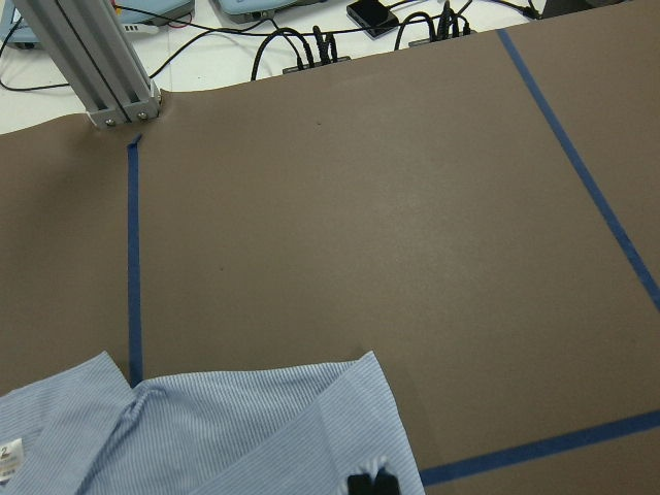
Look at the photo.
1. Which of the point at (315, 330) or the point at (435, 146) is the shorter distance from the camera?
point at (315, 330)
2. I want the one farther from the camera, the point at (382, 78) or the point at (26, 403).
point at (382, 78)
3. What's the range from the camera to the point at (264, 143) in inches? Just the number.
18.2
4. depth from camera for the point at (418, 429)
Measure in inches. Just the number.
12.8
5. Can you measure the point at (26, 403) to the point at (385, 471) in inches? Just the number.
10.5
